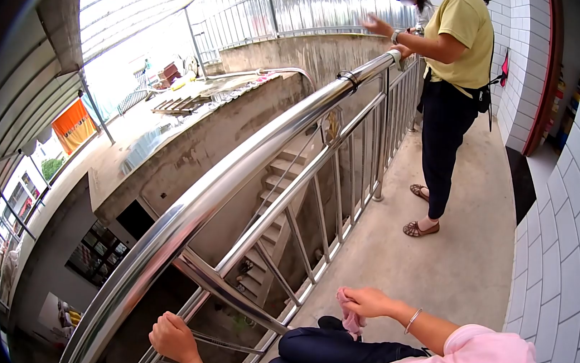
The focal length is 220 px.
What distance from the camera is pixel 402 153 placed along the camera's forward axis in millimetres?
1785

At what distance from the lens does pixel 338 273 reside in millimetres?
1105

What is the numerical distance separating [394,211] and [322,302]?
2.455 feet

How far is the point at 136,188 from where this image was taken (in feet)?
7.242

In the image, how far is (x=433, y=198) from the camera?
3.298ft

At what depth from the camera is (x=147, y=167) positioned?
2306mm

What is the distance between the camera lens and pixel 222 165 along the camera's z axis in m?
0.360

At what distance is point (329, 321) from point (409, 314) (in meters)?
0.622

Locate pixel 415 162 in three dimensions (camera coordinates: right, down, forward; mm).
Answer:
(1053, -180, 1655)

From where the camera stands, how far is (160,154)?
8.030 feet

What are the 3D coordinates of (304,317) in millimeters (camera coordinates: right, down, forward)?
(60, 673, 949)

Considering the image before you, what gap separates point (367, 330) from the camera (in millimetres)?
832

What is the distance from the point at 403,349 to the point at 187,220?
0.627 metres

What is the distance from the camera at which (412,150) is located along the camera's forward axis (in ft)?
5.843

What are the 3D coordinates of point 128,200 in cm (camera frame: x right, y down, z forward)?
(-203.2, 18.5, 222.3)

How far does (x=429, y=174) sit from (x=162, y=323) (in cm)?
117.4

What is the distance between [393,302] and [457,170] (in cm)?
154.9

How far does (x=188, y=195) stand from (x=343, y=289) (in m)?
0.397
